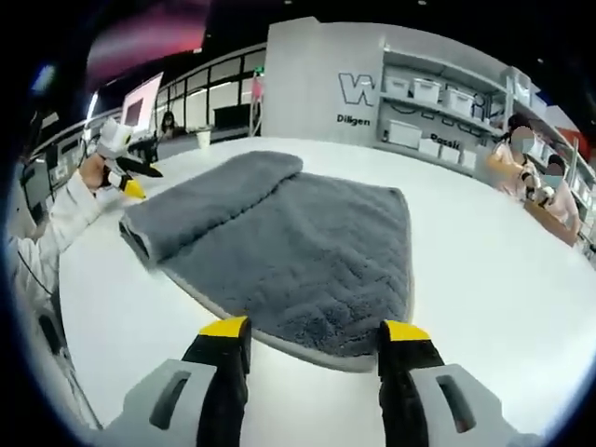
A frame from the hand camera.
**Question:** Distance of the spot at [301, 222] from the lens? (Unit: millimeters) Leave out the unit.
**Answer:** 231

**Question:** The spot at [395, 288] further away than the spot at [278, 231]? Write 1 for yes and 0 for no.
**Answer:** 0

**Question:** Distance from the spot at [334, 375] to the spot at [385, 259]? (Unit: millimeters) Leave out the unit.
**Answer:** 119

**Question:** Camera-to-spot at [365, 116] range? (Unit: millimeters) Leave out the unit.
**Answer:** 2240

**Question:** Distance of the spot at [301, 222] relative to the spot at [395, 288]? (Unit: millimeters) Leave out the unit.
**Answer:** 129

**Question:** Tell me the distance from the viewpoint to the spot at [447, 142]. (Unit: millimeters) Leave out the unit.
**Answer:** 1932

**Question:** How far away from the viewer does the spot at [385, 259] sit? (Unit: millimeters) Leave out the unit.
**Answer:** 180

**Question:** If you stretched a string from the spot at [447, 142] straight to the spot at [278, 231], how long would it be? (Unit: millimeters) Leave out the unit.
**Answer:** 2797

